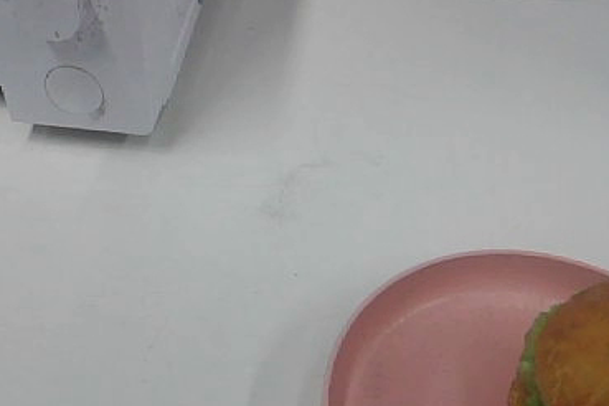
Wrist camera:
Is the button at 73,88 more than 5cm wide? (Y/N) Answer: N.
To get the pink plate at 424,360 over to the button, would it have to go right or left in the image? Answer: Left.
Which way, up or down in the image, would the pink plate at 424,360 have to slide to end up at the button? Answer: Up.
